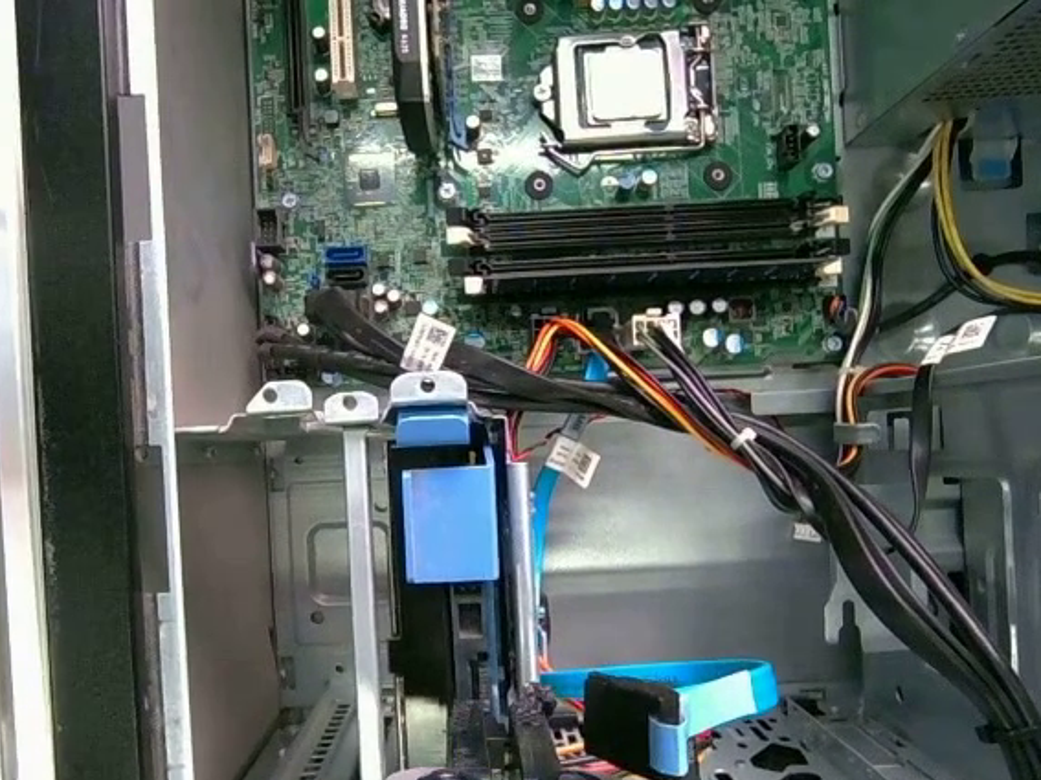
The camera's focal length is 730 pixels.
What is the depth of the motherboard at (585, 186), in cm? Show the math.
True span ~ 24.5 cm
Opposite edges: (256, 186), (838, 186)
Apparent span = 838 - 256 = 582 px
Depth = focal length * true span / apparent span = 730 * 24.5 / 582 = 30.7 cm
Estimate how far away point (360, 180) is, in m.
0.305
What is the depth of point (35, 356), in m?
0.150
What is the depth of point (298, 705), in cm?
31.7
